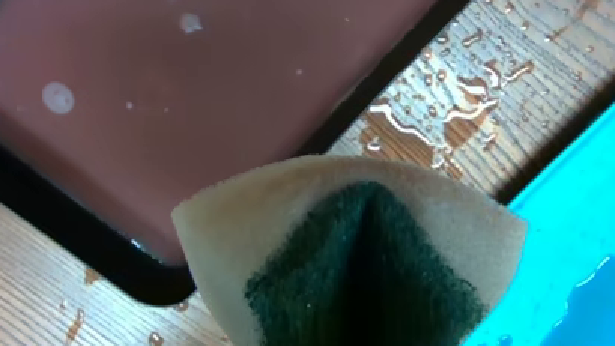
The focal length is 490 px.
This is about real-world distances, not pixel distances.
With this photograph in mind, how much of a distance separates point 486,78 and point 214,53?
0.154m

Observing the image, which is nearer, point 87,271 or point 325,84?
point 325,84

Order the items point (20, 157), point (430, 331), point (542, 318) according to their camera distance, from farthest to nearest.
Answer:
point (542, 318) > point (20, 157) > point (430, 331)

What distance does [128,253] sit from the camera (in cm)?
29.9

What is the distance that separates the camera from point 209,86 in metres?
0.280

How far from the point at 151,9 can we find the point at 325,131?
11.3 centimetres

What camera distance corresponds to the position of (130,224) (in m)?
0.304

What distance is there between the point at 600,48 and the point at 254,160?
20.8cm

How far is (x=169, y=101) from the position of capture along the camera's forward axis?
11.13 inches

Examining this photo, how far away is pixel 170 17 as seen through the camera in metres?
0.271

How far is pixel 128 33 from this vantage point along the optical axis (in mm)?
274

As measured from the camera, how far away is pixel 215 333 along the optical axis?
330 millimetres

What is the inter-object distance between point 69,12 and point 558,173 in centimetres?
29.2

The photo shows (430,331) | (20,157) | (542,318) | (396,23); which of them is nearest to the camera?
(430,331)

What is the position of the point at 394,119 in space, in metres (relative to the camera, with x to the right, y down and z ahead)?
(0.051, -0.031, 0.287)

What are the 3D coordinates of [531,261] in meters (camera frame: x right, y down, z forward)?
(0.146, 0.057, 0.306)

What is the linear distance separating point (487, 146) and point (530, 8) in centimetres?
7.9

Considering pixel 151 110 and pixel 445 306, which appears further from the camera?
pixel 151 110

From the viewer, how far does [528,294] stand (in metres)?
0.313

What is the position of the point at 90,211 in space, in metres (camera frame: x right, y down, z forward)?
(-0.131, 0.024, 0.302)

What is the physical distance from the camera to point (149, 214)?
30.1cm

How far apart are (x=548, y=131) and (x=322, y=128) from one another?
13.5cm

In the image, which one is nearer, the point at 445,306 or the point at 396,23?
the point at 445,306
